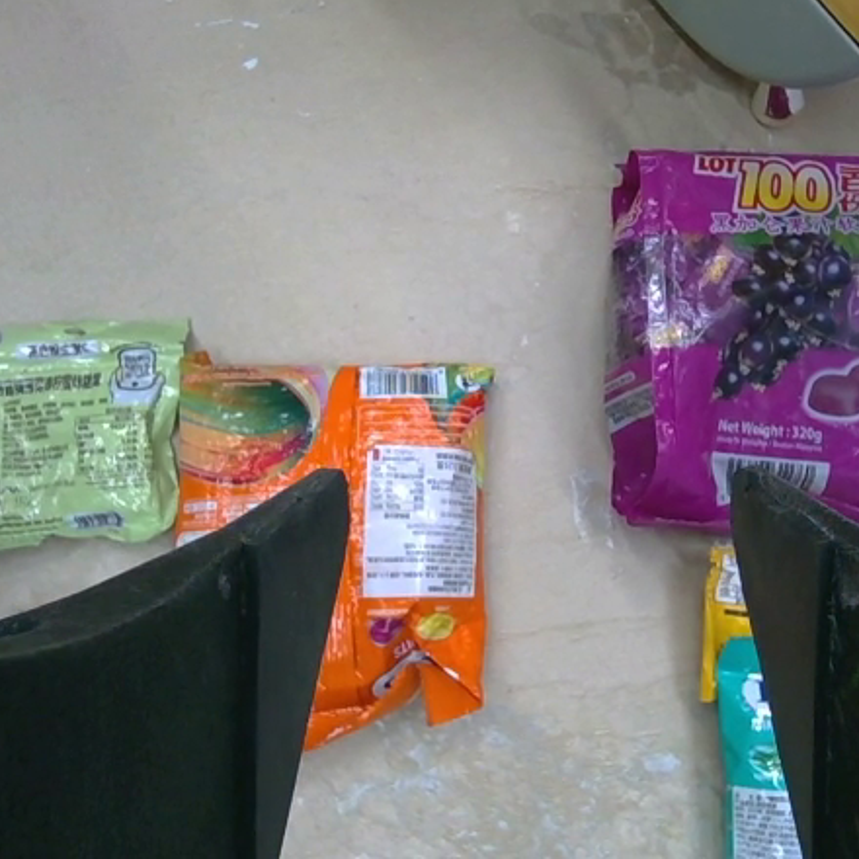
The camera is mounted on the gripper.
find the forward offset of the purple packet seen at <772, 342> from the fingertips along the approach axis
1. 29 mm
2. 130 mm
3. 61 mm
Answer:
2
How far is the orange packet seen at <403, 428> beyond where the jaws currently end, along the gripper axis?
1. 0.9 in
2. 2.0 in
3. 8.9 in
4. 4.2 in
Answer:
4
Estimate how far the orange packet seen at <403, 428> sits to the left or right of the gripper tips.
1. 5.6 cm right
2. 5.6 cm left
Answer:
2
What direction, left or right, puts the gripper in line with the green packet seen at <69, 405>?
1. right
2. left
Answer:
2
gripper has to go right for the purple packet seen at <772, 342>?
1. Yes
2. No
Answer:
1
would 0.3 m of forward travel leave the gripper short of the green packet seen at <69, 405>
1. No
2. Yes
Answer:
1
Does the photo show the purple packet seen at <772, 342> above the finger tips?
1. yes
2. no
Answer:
1
